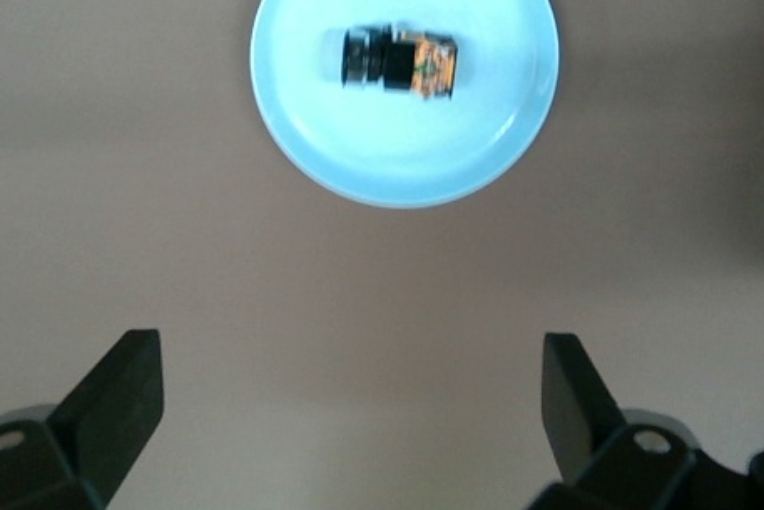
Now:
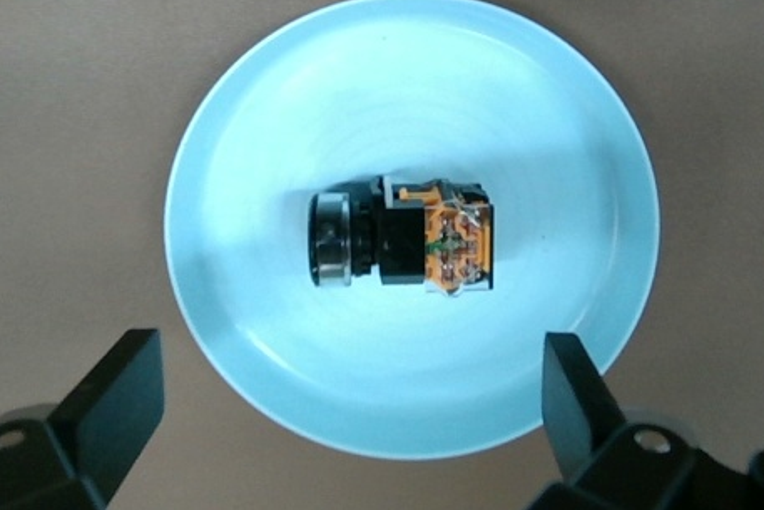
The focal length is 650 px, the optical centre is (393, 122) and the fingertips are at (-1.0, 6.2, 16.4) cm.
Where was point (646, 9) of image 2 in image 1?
out of view
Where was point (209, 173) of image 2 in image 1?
[278, 10]
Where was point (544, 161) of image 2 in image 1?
[492, 26]
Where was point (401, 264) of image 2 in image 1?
[397, 76]
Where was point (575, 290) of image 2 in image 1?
[502, 108]
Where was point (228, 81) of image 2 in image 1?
out of view
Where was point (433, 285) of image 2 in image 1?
[415, 93]
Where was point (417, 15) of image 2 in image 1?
out of view
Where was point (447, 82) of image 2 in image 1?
out of view
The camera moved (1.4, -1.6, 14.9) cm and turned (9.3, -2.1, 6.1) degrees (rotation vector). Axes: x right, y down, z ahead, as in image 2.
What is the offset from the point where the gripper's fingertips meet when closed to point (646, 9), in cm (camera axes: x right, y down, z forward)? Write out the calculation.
Same point in image 1: out of view, so can't triangulate
Depth ≈ 24.5 cm
Right of the camera = (x − centre x) × depth ÷ focal length = (646 − 393) × 24.5 ÷ 650 = 9.5 cm
Down from the camera = (y − centre y) × depth ÷ focal length = (9 − 122) × 24.5 ÷ 650 = -4.3 cm
From the fingertips = (right, down, depth) − fingertips = (9.5, -4.3, 24.5) − (-1.0, 6.2, 16.4) = (10.5, -10.5, 8.1) cm
Between the fingers? no
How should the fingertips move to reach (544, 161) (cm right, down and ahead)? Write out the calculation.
Same point in image 1: (492, 26)
Lens distortion: small
Corrected for the turn = (492, 26) rotated by (-9.3, 2.1, -6.1) degrees = (510, 121)
Shift in y = 121 − 161 = -40 px
Pixels from centre = 121 − 122 = -1 px
Depth = (focal length × move down − pixels from centre × move ahead) ÷ shift = (650 × (-1.6) − (-1) × 14.9) ÷ (-40) = (-1040 − (-14.9)) ÷ (-40) = -1025.1 ÷ (-40) = 25.6 cm
Right of the camera = (x − centre x) × depth ÷ focal length = (544 − 393) × 25.6 ÷ 650 = 5.9 cm
Down from the camera = (y − centre y) × depth ÷ focal length = (161 − 122) × 25.6 ÷ 650 = 1.5 cm
From the fingertips = (right, down, depth) − fingertips = (5.9, 1.5, 25.6) − (-1.0, 6.2, 16.4) = (6.9, -4.7, 9.2) cm
Between the fingers? no
